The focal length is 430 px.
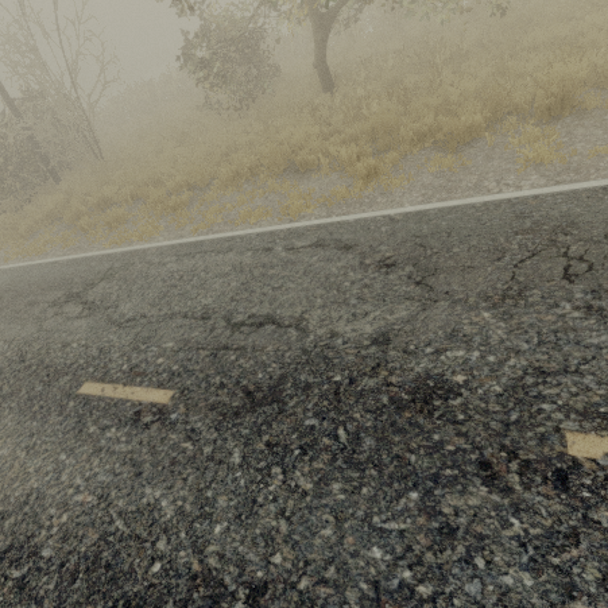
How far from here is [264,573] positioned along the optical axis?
114 inches

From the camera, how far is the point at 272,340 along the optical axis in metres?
4.75

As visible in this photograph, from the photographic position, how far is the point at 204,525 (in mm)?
3275

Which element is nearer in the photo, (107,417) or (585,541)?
(585,541)

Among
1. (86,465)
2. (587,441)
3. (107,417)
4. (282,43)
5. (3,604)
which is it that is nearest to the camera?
(587,441)

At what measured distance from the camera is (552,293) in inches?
163

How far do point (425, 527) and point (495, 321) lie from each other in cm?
197

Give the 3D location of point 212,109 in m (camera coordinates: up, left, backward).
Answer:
(7.11, 3.42, -15.61)

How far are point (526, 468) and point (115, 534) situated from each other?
316 centimetres

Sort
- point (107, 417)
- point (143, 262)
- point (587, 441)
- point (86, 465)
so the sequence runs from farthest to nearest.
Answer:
1. point (143, 262)
2. point (107, 417)
3. point (86, 465)
4. point (587, 441)

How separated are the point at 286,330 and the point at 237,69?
12299mm

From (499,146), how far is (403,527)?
6.32 m

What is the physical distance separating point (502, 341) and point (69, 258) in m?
9.09

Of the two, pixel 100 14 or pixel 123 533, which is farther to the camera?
pixel 100 14

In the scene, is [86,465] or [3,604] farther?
[86,465]

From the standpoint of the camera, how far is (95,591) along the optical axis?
3113 millimetres

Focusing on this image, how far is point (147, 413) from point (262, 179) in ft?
21.2

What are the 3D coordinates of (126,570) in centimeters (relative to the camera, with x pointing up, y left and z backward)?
(-206, 138, -317)

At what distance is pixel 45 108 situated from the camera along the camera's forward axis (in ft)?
53.4

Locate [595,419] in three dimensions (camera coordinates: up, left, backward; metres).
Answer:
(-0.77, -1.91, -3.11)

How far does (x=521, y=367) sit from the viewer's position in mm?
3596

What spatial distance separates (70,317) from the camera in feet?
22.3

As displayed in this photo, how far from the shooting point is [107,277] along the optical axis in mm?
7709
